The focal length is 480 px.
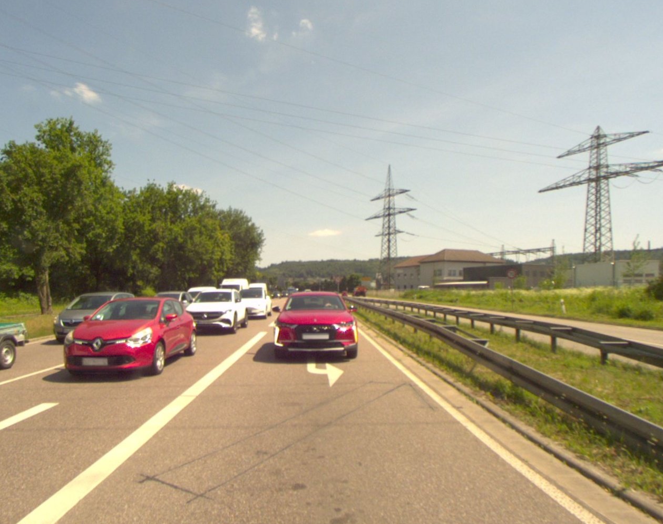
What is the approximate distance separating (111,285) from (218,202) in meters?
22.6

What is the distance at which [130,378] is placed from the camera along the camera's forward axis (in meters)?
7.75

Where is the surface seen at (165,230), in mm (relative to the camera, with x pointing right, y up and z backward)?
(-12817, 2400, -34840)

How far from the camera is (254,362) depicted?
1068 centimetres

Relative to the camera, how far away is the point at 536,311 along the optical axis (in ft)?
119

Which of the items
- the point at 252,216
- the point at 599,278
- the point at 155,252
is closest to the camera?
the point at 155,252

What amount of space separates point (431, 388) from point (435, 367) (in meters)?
1.54

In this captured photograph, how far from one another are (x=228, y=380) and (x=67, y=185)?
16.9 metres

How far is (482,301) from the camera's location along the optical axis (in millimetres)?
50667

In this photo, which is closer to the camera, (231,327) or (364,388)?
(364,388)

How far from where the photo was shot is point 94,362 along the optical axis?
24.4 feet

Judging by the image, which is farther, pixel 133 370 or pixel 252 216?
pixel 252 216

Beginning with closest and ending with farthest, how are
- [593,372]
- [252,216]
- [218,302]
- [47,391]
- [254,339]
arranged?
[47,391] → [593,372] → [254,339] → [218,302] → [252,216]

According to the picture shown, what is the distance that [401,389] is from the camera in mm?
7971

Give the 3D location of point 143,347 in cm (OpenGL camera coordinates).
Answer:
(-339, -151, -800)

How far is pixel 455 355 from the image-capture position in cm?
935

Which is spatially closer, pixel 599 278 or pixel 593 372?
pixel 593 372

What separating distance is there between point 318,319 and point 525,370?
4234 mm

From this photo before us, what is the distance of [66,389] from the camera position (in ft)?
25.1

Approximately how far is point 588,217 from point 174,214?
2273 inches

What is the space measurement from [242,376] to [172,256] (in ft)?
108

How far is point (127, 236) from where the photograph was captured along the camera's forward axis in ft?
124

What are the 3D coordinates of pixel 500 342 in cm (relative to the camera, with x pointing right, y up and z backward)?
(446, -227, -1390)
